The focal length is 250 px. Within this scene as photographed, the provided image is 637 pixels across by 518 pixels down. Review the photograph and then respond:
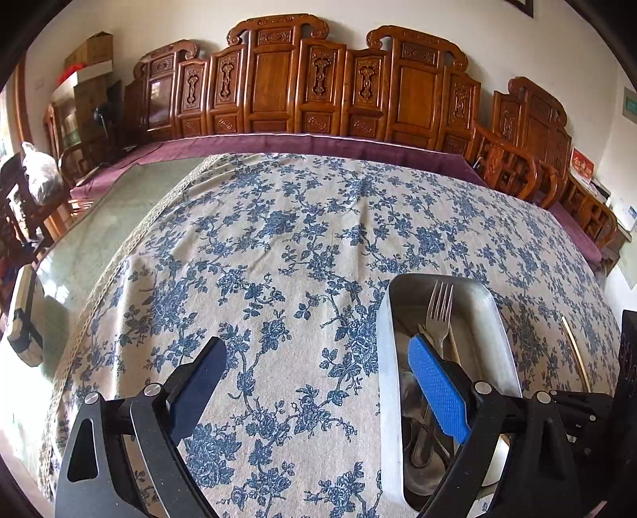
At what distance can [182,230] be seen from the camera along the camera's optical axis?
33.9cm

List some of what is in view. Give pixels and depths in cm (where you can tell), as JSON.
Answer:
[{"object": "tray", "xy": [384, 339], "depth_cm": 19.7}, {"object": "fork", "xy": [440, 311], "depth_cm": 22.3}, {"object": "blue-flowered cloth", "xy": [279, 239], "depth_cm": 32.8}, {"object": "bare glass strip", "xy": [100, 231]}]

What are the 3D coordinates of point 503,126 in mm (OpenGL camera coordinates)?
(994, 778, -857)

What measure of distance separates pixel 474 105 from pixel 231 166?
121.3 centimetres

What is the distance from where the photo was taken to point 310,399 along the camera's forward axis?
0.630ft

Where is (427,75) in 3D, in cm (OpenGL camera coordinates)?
(52.8, 94.5, -80.7)

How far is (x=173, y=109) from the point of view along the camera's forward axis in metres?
0.99

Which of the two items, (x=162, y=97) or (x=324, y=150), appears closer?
(x=324, y=150)

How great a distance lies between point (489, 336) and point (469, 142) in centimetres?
120.1

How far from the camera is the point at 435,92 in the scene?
852 millimetres

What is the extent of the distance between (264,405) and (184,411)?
0.14 metres

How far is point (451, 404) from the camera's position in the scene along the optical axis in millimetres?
69

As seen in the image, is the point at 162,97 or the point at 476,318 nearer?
the point at 476,318

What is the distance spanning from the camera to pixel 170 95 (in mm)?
943

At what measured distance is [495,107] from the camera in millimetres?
815

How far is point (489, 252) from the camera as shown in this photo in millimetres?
342

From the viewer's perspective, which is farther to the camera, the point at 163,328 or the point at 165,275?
the point at 165,275

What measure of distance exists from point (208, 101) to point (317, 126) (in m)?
0.62
